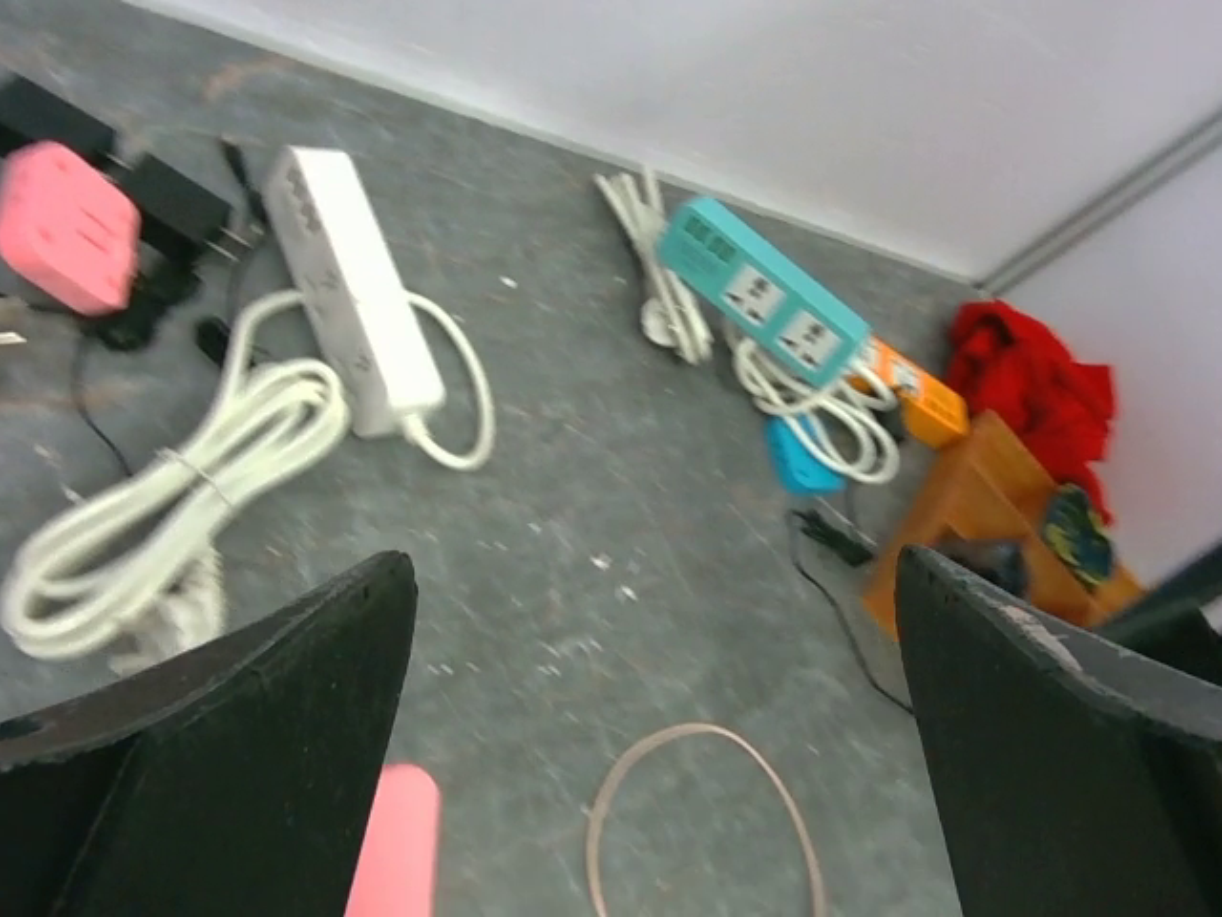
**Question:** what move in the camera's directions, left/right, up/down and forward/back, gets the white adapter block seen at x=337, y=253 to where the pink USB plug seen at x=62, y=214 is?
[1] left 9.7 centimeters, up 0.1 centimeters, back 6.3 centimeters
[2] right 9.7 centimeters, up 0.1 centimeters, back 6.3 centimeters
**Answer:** [1]

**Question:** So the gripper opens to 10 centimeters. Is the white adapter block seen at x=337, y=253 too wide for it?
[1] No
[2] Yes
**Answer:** [1]

